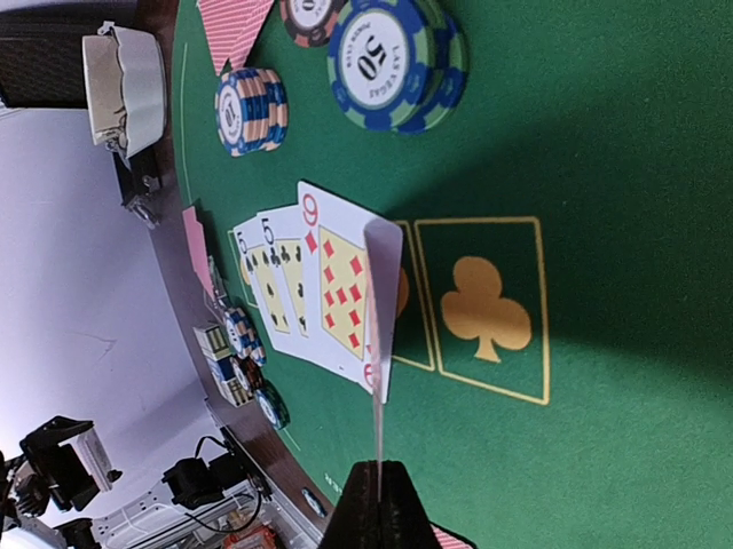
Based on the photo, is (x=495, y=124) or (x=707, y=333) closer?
(x=707, y=333)

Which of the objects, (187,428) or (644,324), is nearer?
(644,324)

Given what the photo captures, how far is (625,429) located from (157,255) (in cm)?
73.1

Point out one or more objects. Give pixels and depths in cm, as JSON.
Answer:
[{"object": "single card", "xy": [381, 309], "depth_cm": 14.6}]

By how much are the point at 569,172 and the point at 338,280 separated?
10.9 centimetres

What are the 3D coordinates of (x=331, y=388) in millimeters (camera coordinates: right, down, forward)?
(-23, 65, 211)

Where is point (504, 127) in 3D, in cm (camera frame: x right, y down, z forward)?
(3.2, -3.5, 8.5)

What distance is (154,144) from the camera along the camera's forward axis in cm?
40.8

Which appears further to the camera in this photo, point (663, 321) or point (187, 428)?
point (187, 428)

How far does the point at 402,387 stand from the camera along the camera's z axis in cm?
15.5

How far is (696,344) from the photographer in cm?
6.3

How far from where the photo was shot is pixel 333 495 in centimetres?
29.5

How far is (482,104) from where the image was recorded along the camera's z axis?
0.087m

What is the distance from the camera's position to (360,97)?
10.0 centimetres

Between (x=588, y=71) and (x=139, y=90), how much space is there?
1.150 ft

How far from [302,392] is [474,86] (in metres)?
0.219

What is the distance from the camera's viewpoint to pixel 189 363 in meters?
0.777

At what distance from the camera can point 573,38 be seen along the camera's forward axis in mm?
64
